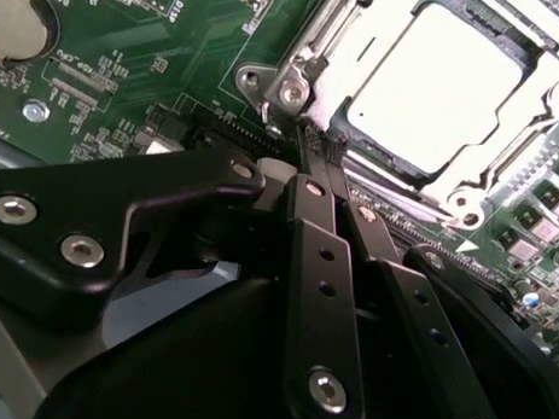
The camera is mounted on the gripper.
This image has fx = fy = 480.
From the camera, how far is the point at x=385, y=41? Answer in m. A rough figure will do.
The depth of the point at x=385, y=41 is 0.13 m.

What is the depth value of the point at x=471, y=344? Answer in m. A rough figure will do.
From where the picture was taken, the point at x=471, y=344 is about 0.10 m away.

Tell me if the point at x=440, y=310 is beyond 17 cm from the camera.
No

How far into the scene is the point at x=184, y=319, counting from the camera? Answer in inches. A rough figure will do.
The range from the camera to the point at x=184, y=319 is 3 in.

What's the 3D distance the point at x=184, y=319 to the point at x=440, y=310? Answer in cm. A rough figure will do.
A string stretched from the point at x=184, y=319 to the point at x=440, y=310 would measure 5 cm.

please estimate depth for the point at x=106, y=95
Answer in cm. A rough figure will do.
The range from the camera to the point at x=106, y=95 is 15 cm.

